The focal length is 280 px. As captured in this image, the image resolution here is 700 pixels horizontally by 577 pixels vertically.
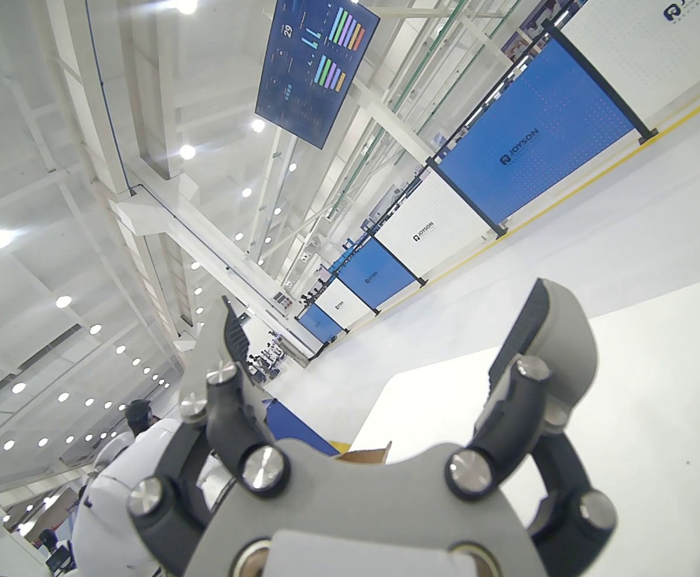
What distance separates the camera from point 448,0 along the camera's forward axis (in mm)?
3489

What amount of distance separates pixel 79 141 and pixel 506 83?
179.18 inches

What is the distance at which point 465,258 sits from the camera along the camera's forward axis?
3.449 m

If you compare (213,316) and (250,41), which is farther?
(250,41)

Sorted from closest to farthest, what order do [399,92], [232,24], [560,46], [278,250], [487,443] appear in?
[487,443] → [560,46] → [232,24] → [399,92] → [278,250]

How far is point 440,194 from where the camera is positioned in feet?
10.616

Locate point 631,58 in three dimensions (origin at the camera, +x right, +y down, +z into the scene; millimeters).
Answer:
(2063, -1693, 1700)

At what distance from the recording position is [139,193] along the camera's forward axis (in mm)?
3721

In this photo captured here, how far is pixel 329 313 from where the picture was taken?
555.8cm

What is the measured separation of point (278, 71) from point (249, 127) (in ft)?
4.693

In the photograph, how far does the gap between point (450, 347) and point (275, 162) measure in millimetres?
4463

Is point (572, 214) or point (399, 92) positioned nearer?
point (572, 214)

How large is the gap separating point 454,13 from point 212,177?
435.1cm

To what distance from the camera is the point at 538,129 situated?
91.62 inches

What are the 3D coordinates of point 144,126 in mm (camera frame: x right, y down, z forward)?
(-2560, -2025, 3364)

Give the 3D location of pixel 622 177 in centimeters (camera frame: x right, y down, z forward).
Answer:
(212.6, -86.7, 194.6)

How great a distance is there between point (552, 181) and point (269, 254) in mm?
4787

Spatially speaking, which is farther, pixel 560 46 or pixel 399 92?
pixel 399 92

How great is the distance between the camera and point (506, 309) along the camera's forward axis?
6.353 feet

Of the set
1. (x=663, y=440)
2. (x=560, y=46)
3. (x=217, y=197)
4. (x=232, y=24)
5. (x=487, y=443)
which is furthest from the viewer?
(x=217, y=197)

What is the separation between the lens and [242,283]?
4729mm

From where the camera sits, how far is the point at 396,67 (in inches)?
160.07

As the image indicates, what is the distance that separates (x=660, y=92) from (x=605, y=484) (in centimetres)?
303.4
